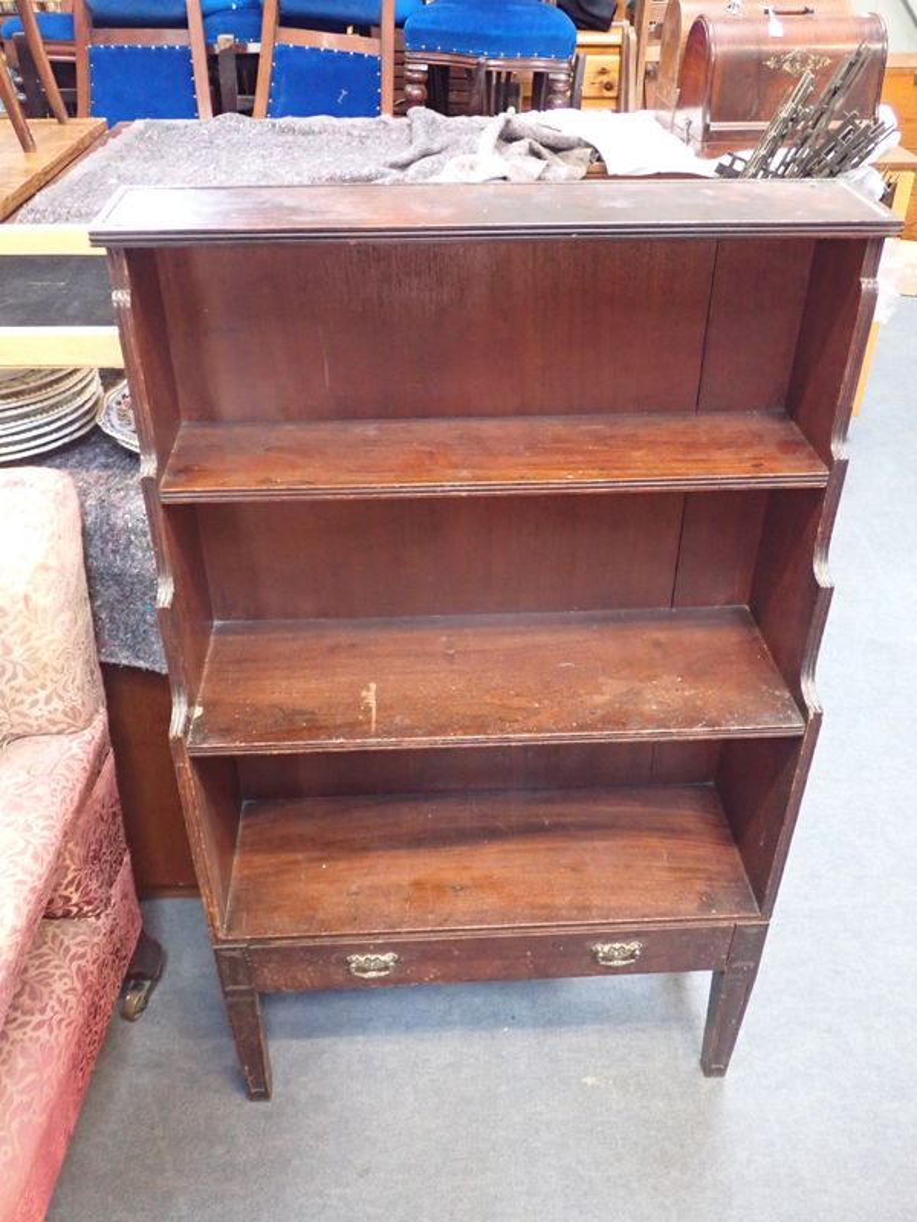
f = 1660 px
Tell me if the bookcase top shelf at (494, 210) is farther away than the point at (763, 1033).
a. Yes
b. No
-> b
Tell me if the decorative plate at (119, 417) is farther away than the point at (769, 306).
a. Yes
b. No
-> a
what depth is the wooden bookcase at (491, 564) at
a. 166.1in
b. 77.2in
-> b
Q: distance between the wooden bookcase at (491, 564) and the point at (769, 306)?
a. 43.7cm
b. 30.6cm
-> a
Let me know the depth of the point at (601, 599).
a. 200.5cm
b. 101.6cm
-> a
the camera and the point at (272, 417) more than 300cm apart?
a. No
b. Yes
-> a
